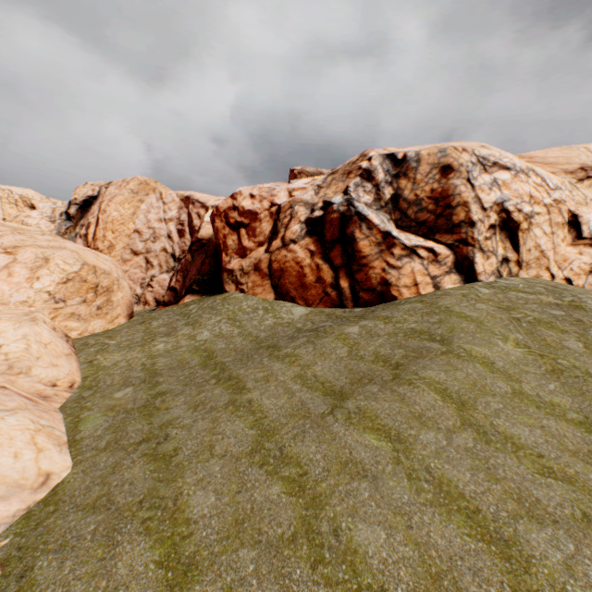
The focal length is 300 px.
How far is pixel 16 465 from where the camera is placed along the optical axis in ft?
29.4

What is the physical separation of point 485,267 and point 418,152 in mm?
10853

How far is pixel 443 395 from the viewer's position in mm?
10836

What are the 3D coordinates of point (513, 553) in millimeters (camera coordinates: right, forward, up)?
(4533, 6160, -5361)

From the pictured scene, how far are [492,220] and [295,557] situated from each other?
2437 cm

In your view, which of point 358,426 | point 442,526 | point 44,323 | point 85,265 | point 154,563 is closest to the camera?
point 154,563

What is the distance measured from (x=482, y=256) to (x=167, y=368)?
22755 millimetres

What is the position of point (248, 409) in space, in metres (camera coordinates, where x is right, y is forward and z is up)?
(-1.84, 11.45, -4.38)

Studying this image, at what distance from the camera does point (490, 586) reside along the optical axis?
5613 millimetres

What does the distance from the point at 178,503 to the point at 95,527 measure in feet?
6.30

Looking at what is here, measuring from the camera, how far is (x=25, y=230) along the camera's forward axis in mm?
29547

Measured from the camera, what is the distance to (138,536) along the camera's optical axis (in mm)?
6875

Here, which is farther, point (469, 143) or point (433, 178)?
point (469, 143)

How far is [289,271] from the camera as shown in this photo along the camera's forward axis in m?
25.9

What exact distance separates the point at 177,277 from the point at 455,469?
128ft

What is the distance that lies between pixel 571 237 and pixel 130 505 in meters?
36.8

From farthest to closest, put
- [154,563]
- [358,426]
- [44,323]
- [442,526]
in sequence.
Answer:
[44,323] > [358,426] > [442,526] > [154,563]

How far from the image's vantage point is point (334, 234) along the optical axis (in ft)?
79.4

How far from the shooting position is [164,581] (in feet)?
19.5

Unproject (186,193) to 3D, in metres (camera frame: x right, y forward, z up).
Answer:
(-22.14, 59.78, 20.64)

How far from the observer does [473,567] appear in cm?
595

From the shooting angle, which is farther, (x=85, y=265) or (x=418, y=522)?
(x=85, y=265)

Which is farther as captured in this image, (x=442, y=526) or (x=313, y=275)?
(x=313, y=275)
